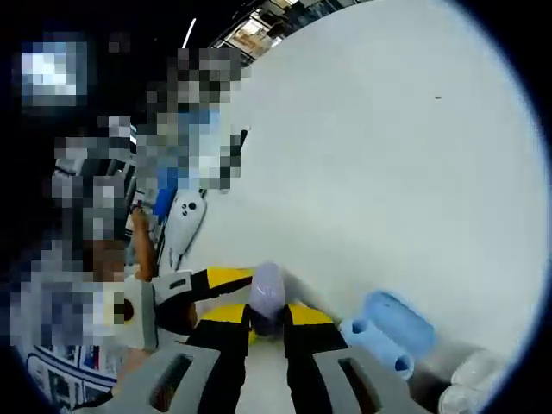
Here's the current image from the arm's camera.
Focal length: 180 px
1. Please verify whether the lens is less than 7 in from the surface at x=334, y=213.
Yes
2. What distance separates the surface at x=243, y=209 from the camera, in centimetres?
That's 24 cm.
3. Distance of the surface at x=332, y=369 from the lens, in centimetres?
It's about 4 cm away.
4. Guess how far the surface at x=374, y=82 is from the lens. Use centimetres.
13 cm from the camera.
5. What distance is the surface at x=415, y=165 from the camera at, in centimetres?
It's about 9 cm away.
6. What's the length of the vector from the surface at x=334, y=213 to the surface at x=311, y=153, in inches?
They're about 3 in apart.
